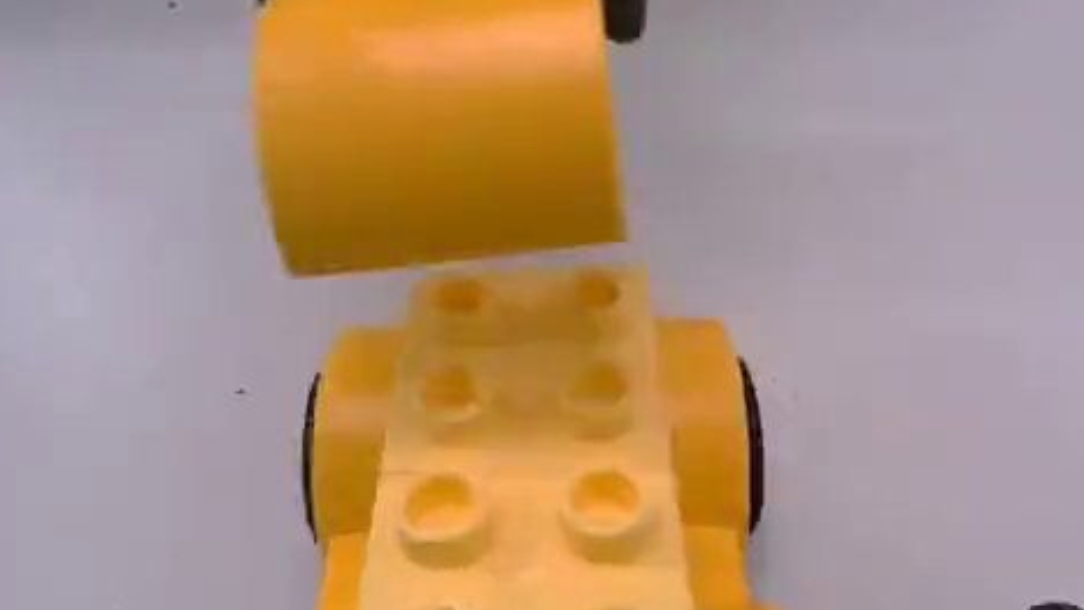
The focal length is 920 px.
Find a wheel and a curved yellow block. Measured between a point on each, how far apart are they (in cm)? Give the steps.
Wheel: at (308, 434), depth ≈ 12.5 cm
Curved yellow block: at (431, 89), depth ≈ 7.6 cm
Difference in the image plane ≈ 4.2 cm
Depth difference = 12.5 − 7.6 = 4.9 cm
Total distance = √(difference in the image plane² + depth difference²) = √(4.2² + 4.9²) = 6.5 cm
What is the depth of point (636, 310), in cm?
11.6
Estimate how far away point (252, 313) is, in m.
0.179
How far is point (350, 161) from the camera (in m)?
0.076
